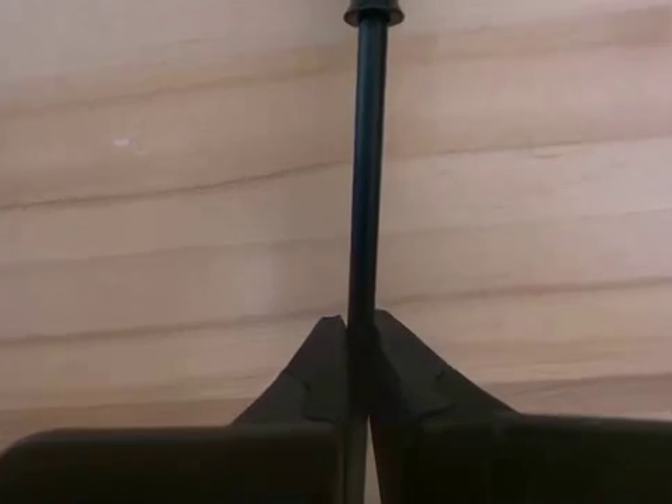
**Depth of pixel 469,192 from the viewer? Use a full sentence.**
Pixel 469,192 has a depth from the camera of 4.6 inches.

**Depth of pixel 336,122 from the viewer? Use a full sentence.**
Pixel 336,122 has a depth from the camera of 4.4 inches.

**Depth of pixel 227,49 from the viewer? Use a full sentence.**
Pixel 227,49 has a depth from the camera of 4.2 inches.

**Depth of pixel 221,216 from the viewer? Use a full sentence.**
Pixel 221,216 has a depth from the camera of 4.7 inches.

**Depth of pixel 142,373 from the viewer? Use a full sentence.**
Pixel 142,373 has a depth from the camera of 5.1 inches.

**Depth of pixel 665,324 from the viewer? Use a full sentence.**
Pixel 665,324 has a depth from the camera of 5.0 inches.

